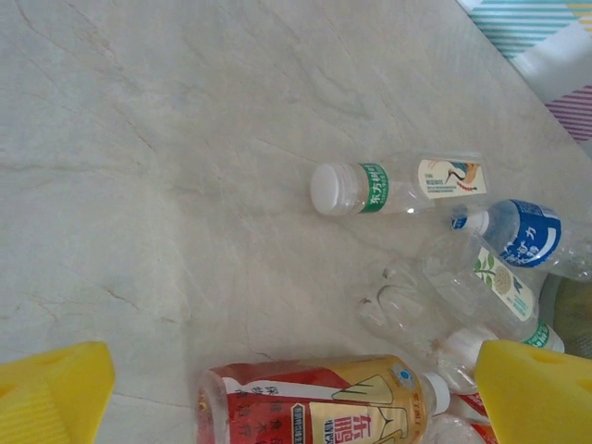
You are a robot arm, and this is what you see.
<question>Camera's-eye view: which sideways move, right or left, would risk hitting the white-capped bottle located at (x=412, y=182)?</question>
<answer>Right.</answer>
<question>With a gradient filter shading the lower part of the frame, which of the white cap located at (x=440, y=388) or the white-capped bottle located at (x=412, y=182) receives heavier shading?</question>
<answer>The white cap.</answer>
